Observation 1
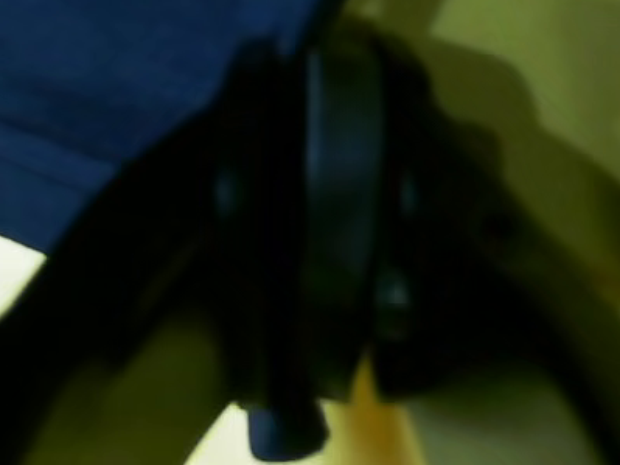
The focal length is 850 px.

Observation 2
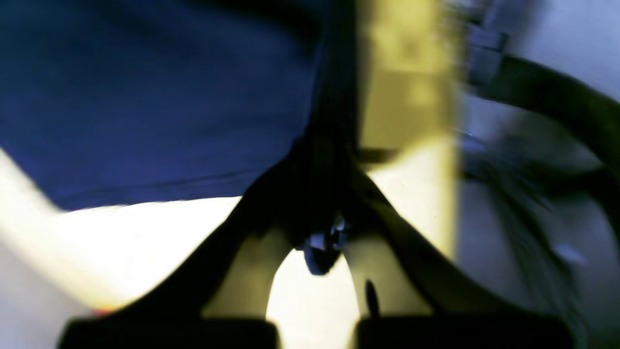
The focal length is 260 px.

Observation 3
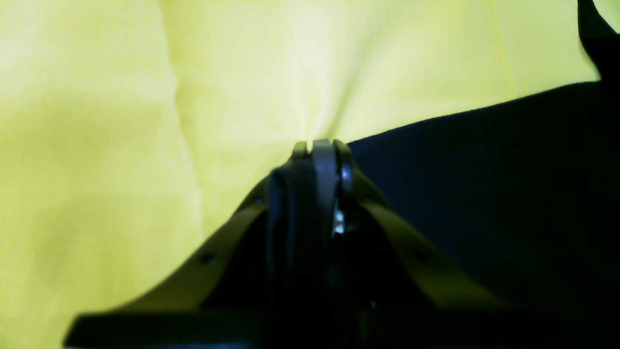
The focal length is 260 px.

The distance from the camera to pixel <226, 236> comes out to 7.5 centimeters.
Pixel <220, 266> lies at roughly 6.4 centimeters from the camera.
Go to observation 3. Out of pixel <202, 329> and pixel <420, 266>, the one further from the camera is pixel <420, 266>.
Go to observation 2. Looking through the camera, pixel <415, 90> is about 15.9 centimeters away.
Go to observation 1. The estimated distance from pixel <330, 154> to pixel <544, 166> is 4.0 centimeters.
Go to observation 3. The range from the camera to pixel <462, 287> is 5.9 centimeters.
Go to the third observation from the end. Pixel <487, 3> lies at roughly 11.3 centimeters from the camera.
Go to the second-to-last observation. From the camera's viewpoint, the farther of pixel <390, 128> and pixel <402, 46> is pixel <390, 128>.
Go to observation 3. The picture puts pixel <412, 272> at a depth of 6.2 centimeters.
